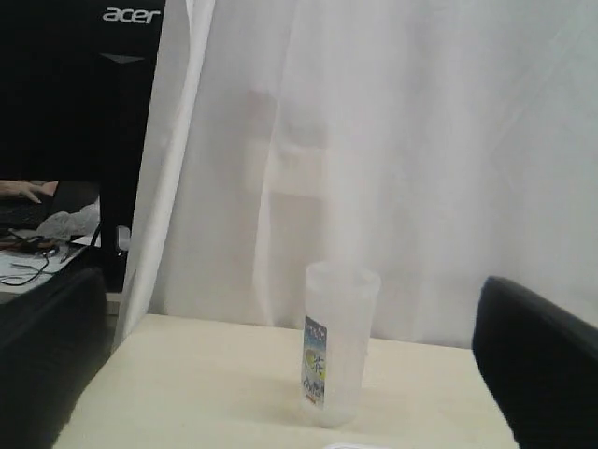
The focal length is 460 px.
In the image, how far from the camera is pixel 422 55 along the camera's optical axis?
611 millimetres

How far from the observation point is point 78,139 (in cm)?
100.1

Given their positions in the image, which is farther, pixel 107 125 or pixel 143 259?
pixel 107 125

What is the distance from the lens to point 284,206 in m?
0.67

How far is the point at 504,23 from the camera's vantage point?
23.72 inches

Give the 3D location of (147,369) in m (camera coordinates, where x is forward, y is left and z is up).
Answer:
(0.591, 0.191, -0.212)

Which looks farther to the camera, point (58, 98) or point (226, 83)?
point (58, 98)

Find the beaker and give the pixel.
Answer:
(338, 346)

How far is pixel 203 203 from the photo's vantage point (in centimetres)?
68.5

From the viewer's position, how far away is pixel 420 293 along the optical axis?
708 millimetres

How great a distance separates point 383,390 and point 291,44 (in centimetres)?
46.0

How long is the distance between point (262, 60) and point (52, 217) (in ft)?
2.44

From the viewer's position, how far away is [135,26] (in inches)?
37.01

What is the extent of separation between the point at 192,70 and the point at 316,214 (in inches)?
10.25

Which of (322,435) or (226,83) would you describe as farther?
(226,83)

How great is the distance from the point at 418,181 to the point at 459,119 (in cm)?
10.1

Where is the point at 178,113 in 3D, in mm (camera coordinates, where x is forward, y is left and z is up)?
(599, 154, 117)

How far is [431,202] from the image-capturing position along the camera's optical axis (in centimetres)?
66.7
